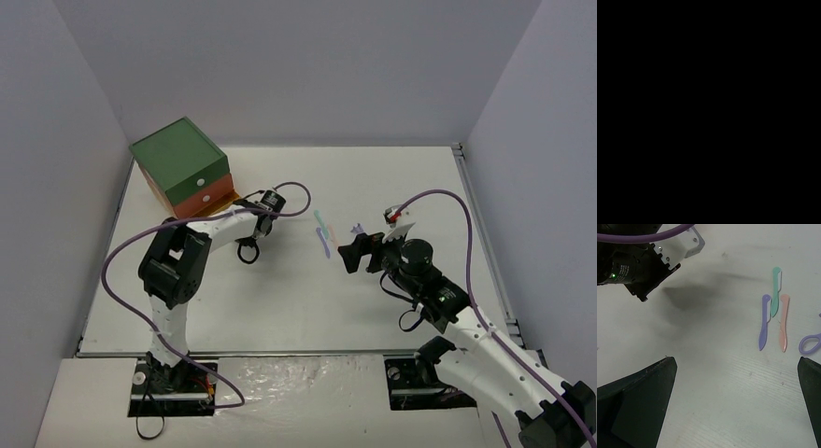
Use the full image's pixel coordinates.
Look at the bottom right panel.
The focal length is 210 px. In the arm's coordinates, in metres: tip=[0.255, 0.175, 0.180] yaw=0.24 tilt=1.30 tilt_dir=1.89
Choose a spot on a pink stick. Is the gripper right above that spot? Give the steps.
Pink stick: at (783, 324)
Where the gripper would land: (772, 394)
Gap right in the image ≈ 0.029 m
Gap up in the image ≈ 0.113 m
Image right, in the arm's axes = (cos(yaw), sin(yaw)) = (cos(0.24), sin(0.24)) = (0.971, 0.238)
Image up, in the arm's axes = (-sin(yaw), cos(yaw)) = (-0.238, 0.971)
Move = gap right × image right + gap up × image up = 0.029 × (0.971, 0.238) + 0.113 × (-0.238, 0.971) = (0.001, 0.117) m
Goal = tip + move = (0.255, 0.175) + (0.001, 0.117) = (0.256, 0.292) m
Length of the move = √(0.001² + 0.117²) = 0.117 m
Lined up (within 0.02 m)? 0.117 ≥ 0.02, so no
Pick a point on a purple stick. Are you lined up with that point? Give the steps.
Purple stick: at (764, 324)
Where the gripper would land: (772, 394)
Gap right in the image ≈ -0.004 m
Gap up in the image ≈ 0.118 m
Image right, in the arm's axes = (cos(yaw), sin(yaw)) = (cos(0.24), sin(0.24)) = (0.971, 0.238)
Image up, in the arm's axes = (-sin(yaw), cos(yaw)) = (-0.238, 0.971)
Move = gap right × image right + gap up × image up = -0.004 × (0.971, 0.238) + 0.118 × (-0.238, 0.971) = (-0.032, 0.114) m
Goal = tip + move = (0.255, 0.175) + (-0.032, 0.114) = (0.223, 0.289) m
Length of the move = √((-0.032)² + 0.114²) = 0.118 m
Lined up (within 0.02 m)? 0.118 ≥ 0.02, so no
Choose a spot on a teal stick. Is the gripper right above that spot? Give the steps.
Teal stick: at (776, 292)
Where the gripper would land: (772, 394)
Gap right in the image ≈ 0.022 m
Gap up in the image ≈ 0.177 m
Image right, in the arm's axes = (cos(yaw), sin(yaw)) = (cos(0.24), sin(0.24)) = (0.971, 0.238)
Image up, in the arm's axes = (-sin(yaw), cos(yaw)) = (-0.238, 0.971)
Move = gap right × image right + gap up × image up = 0.022 × (0.971, 0.238) + 0.177 × (-0.238, 0.971) = (-0.021, 0.177) m
Goal = tip + move = (0.255, 0.175) + (-0.021, 0.177) = (0.234, 0.352) m
Length of the move = √((-0.021)² + 0.177²) = 0.178 m
Lined up (within 0.02 m)? 0.178 ≥ 0.02, so no
